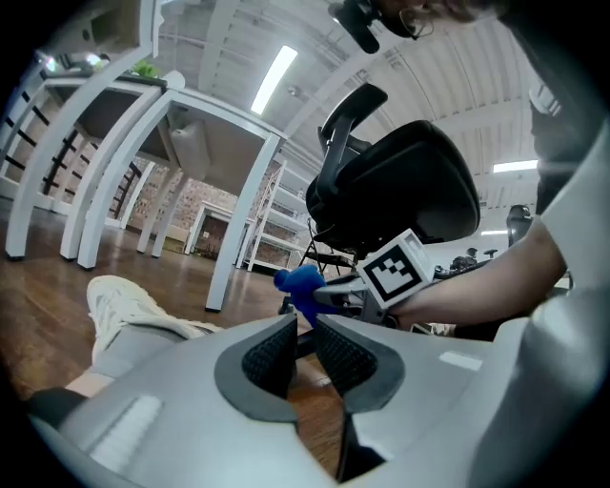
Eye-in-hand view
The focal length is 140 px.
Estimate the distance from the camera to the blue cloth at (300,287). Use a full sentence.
The blue cloth at (300,287) lies at roughly 10.2 in from the camera.
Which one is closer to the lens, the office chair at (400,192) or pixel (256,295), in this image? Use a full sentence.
Comparing the office chair at (400,192) and pixel (256,295), the smaller distance from the camera belongs to the office chair at (400,192).
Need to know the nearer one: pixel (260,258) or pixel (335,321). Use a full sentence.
Out of pixel (260,258) and pixel (335,321), closest to the camera is pixel (335,321).
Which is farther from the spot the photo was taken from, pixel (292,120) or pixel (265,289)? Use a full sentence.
Of the two, pixel (292,120) and pixel (265,289), the farther is pixel (292,120).
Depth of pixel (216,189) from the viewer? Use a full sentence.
From the look of it, pixel (216,189) is 91.9 in from the camera.
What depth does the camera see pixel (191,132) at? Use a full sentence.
Pixel (191,132) is at a depth of 16.9 in.
